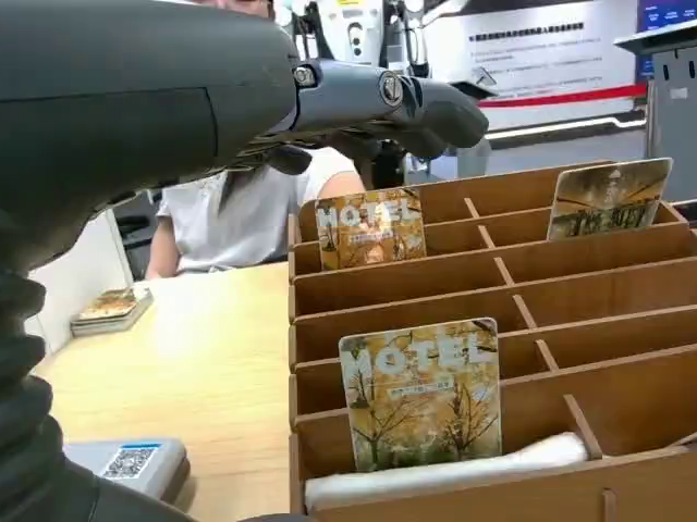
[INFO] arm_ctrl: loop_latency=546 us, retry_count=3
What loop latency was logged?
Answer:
The logged loop latency was 546 us.
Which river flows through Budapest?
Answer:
The Danube
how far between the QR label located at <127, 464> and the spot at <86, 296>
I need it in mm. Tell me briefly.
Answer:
About 327 mm apart.
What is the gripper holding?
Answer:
Nothing that can be seen
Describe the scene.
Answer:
A dark robotic hand reaches over a light wooden table beside a brown organizer divided into slots. Several cards with autumn tree pictures stand in the slots, and a small stack of similar ones lies on the table. A person in a white top sits behind the table, with robotic equipment and a sign in the background.
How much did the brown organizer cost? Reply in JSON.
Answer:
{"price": null, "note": "The photo doesn't show what the organizer cost."}
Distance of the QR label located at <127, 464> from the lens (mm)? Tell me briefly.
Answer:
Approximately 240 mm.
